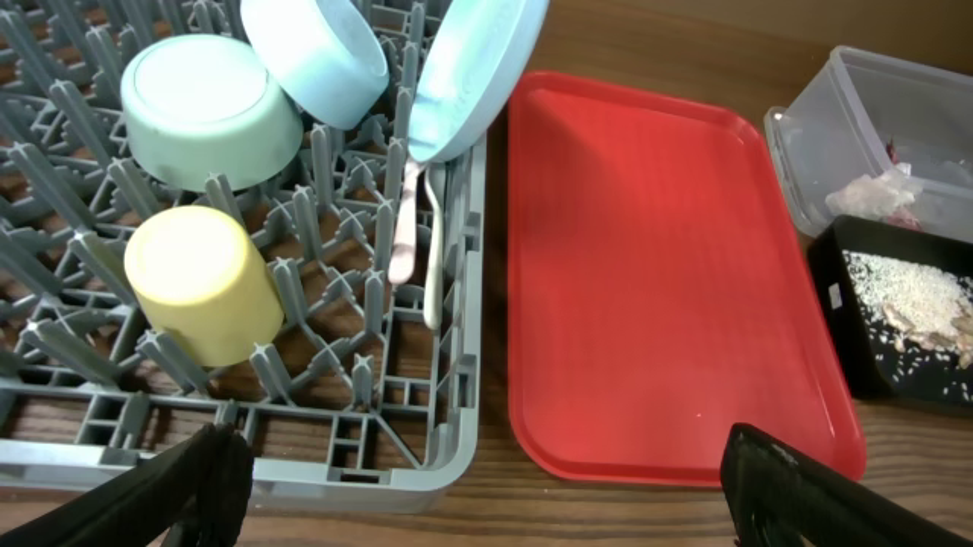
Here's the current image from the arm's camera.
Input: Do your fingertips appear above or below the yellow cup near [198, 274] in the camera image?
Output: below
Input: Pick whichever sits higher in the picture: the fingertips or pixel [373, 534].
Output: the fingertips
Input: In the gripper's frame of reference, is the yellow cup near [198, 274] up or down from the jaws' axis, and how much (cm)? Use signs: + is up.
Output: -3.3
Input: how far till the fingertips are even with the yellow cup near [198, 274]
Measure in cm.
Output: 14.5
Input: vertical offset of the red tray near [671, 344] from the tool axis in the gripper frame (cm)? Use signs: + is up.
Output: -16.4
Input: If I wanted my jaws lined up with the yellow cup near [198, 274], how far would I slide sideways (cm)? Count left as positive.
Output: 14.1
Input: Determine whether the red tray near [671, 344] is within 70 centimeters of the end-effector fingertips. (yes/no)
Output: yes
